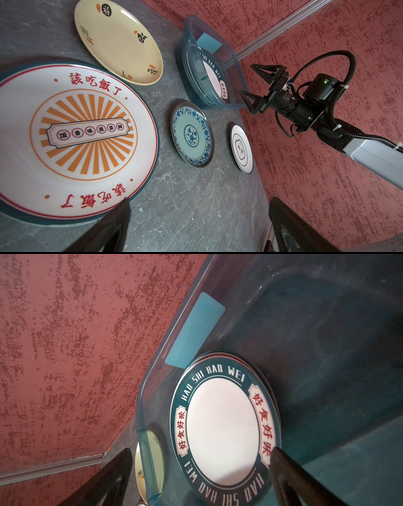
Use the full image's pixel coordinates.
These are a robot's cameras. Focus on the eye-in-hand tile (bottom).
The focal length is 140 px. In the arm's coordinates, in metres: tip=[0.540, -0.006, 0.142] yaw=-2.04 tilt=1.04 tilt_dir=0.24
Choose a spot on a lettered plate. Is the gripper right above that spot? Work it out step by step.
Lettered plate: pixel (222, 430)
Where the gripper would land: (259, 440)
Error right in the picture ≈ -0.050 m
Error up in the picture ≈ 0.006 m
Picture right, in the arm's axes = (cos(yaw), sin(yaw)) = (cos(-2.04), sin(-2.04)) = (-0.452, -0.892)
Picture up, in the arm's axes = (-sin(yaw), cos(yaw)) = (0.892, -0.452)
Move = error right · picture right + error up · picture up = -0.050 · (-0.452, -0.892) + 0.006 · (0.892, -0.452) = (0.028, 0.042) m
Target = tip + move = (0.540, -0.006) + (0.028, 0.042) = (0.568, 0.036) m
Length of the move = √(0.028² + 0.042²) = 0.050 m
Lined up (within 0.02 m)? 0.050 ≥ 0.02, so no
